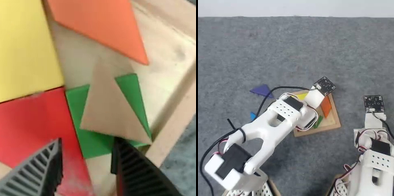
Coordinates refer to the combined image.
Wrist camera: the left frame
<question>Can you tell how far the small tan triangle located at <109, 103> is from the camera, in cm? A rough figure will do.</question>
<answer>Approximately 13 centimeters.</answer>
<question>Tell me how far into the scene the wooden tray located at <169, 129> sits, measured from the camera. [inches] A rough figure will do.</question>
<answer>I'd say 5 inches.</answer>
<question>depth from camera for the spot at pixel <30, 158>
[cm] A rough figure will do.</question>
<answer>It's 10 centimeters away.</answer>
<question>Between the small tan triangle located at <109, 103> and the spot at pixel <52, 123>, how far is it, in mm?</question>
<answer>My estimate is 31 millimeters.</answer>
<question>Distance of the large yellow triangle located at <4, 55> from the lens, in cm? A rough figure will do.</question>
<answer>12 centimeters, roughly.</answer>
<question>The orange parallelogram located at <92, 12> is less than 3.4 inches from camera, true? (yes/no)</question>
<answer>no</answer>
